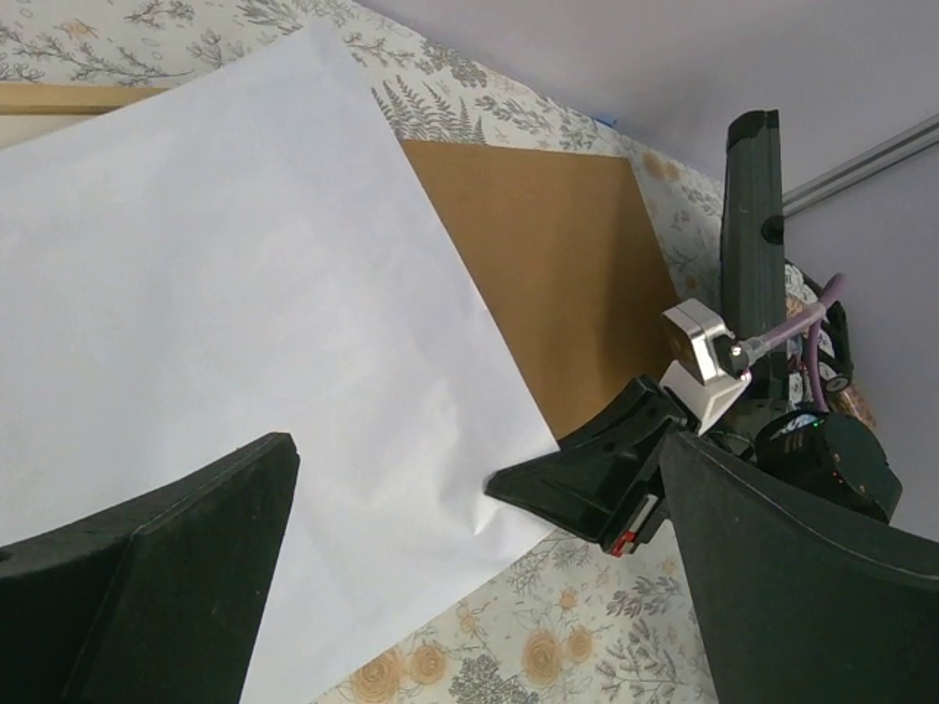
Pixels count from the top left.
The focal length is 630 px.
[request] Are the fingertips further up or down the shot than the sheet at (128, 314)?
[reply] down
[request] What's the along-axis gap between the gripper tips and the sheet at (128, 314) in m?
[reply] 0.184
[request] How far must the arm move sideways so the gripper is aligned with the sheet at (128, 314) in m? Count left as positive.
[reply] 0.220
